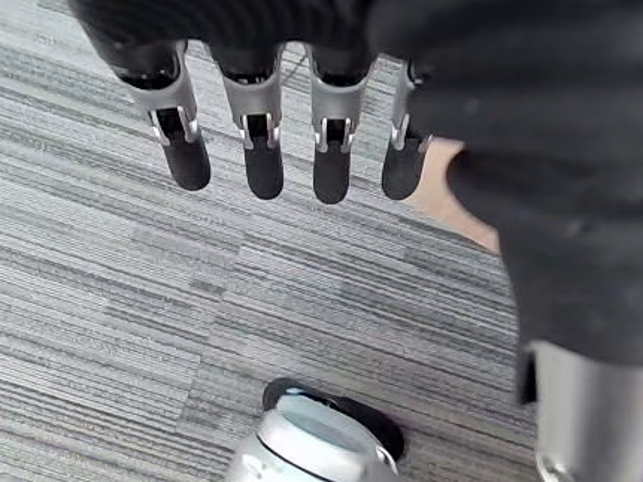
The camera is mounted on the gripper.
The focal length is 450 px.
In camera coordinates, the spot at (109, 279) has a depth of 626 mm.
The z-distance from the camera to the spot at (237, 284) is 637 mm.
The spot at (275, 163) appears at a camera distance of 193 mm.
